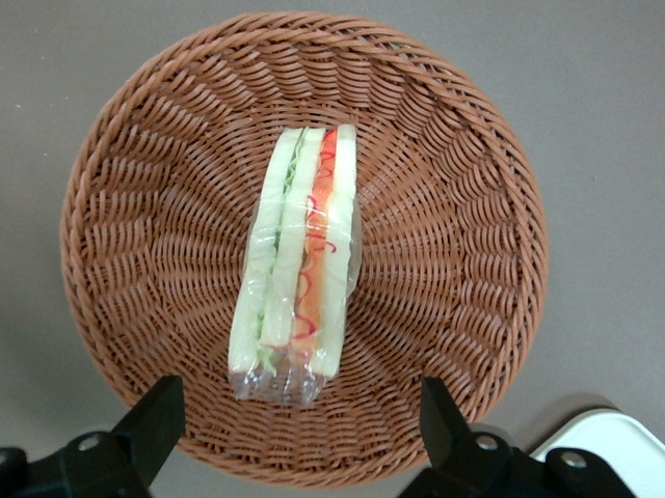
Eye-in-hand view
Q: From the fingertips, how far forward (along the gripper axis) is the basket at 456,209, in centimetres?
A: Looks like 12.0 cm.
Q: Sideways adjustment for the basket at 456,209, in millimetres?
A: About 95 mm to the right.
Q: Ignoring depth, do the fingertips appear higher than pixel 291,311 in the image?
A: No.
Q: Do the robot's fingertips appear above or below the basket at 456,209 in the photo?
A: The robot's fingertips appear below the basket at 456,209 in the photo.
